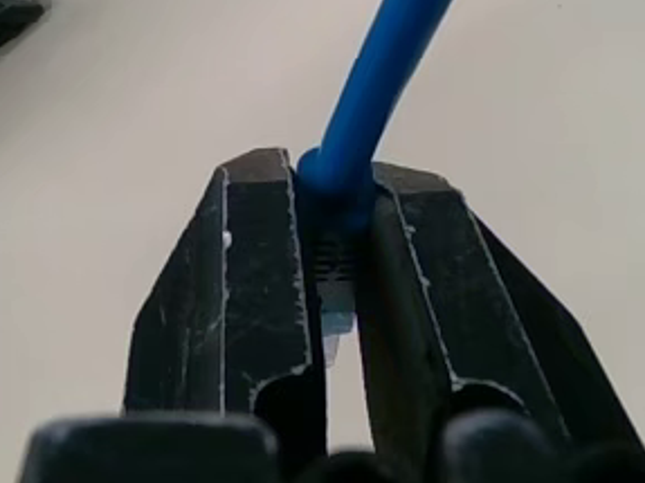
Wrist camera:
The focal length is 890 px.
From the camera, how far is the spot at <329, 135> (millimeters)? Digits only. 87
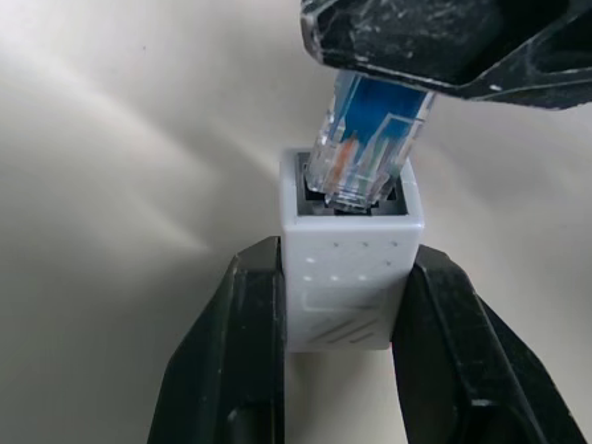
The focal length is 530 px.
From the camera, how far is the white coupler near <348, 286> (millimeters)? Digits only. 83
